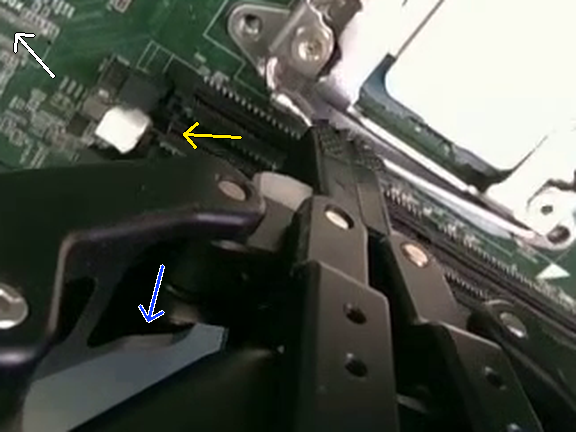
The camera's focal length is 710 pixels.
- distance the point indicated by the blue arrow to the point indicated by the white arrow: 8.2 centimetres
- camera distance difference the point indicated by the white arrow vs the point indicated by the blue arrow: 4.7 centimetres
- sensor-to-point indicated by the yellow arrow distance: 16.1 centimetres
